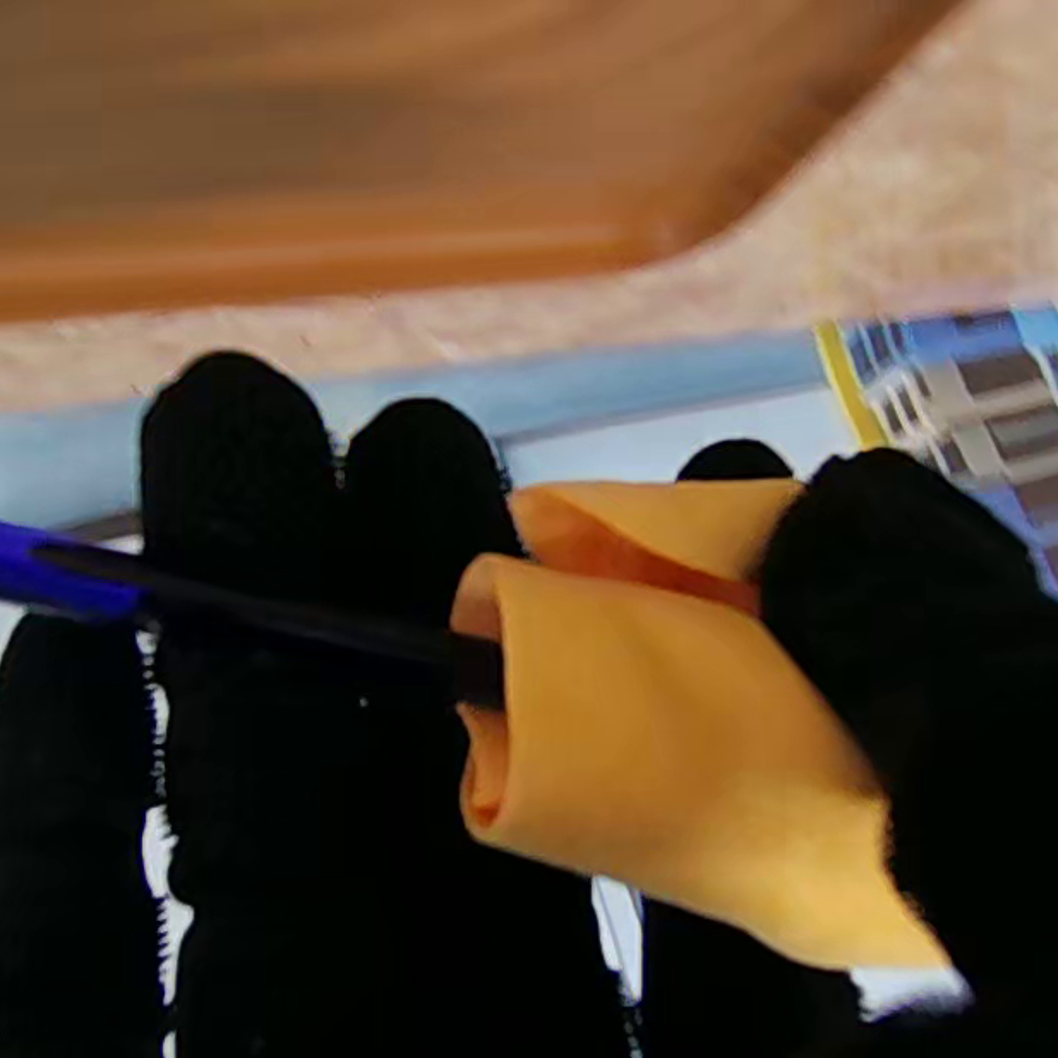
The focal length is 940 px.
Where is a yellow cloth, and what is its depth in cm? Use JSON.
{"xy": [664, 774], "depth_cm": 7.4}
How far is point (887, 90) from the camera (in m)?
0.217
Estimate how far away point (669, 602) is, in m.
0.084
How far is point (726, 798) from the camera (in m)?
0.074
